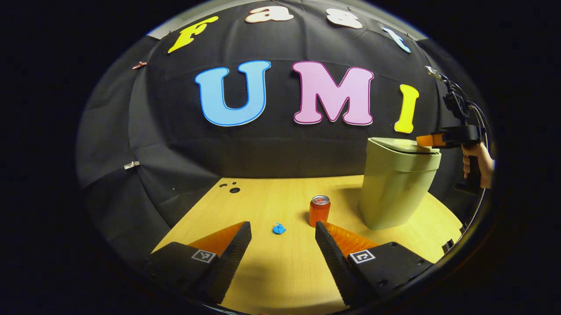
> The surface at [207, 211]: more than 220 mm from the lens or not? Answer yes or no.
Yes
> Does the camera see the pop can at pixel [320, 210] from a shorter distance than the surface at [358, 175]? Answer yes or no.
Yes
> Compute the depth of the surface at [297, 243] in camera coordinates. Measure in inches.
Roughly 13.3 in
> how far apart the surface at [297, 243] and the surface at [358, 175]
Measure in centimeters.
Roughly 49.9 cm
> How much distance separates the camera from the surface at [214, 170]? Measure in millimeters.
Roughly 694 mm
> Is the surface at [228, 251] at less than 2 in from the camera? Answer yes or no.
No
